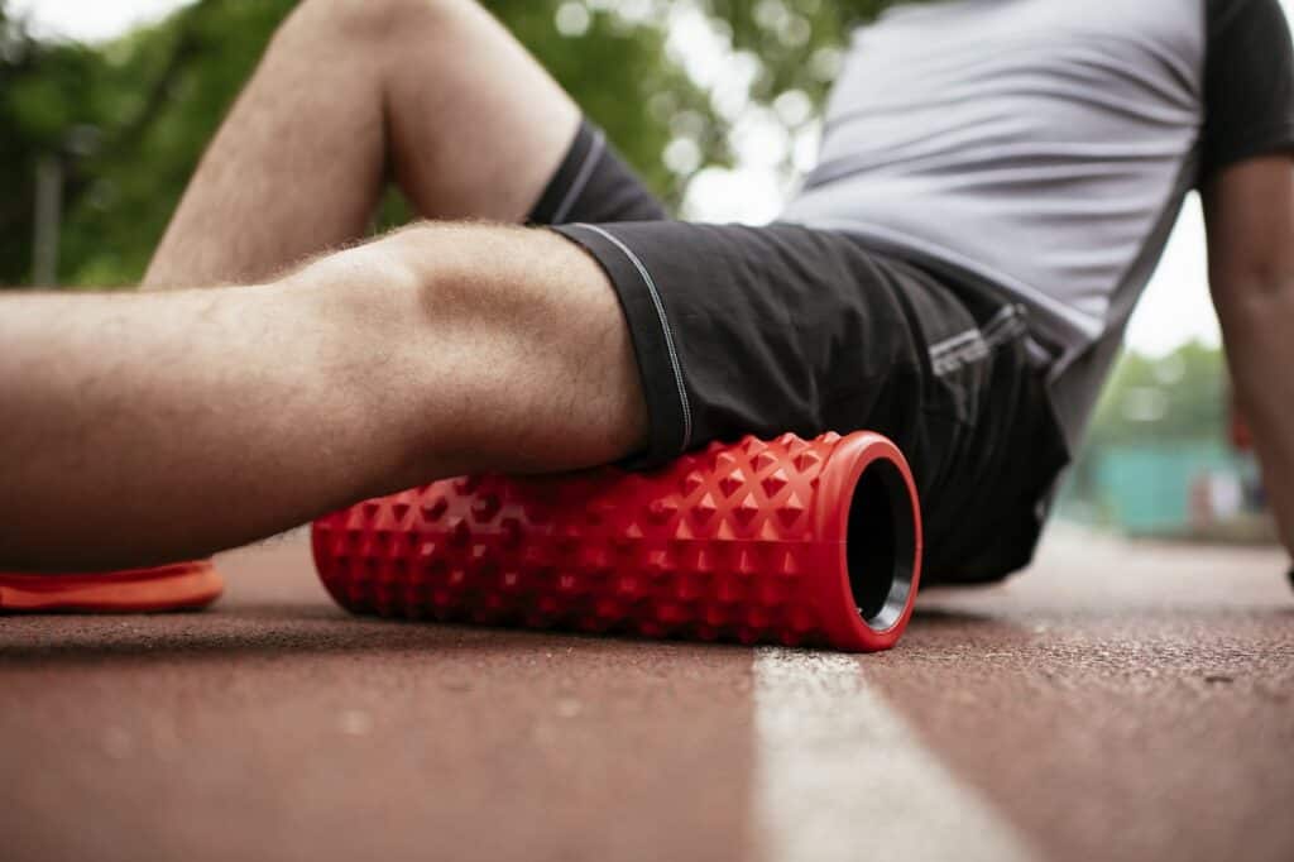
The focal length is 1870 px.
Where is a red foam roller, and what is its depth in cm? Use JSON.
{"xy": [650, 546], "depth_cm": 96.1}
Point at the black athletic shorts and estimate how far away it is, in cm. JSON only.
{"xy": [822, 354], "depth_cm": 100.1}
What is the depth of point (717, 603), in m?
0.950
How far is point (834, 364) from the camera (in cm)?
101.3
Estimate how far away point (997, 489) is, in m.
1.160
